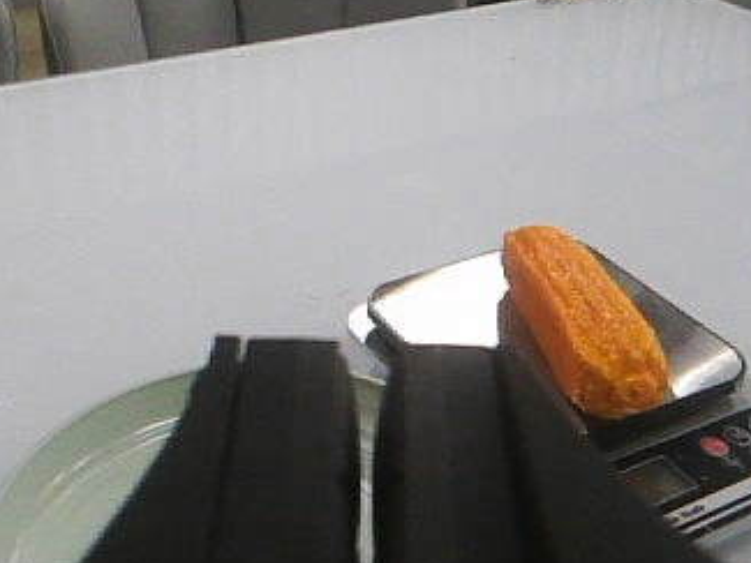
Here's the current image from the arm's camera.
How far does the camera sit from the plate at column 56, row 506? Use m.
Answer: 0.460 m
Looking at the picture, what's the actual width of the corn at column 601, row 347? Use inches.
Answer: 1.7 in
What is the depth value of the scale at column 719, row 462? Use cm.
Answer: 47.9 cm
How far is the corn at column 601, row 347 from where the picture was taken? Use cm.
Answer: 46.5 cm
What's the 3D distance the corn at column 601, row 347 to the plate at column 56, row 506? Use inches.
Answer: 9.1 in
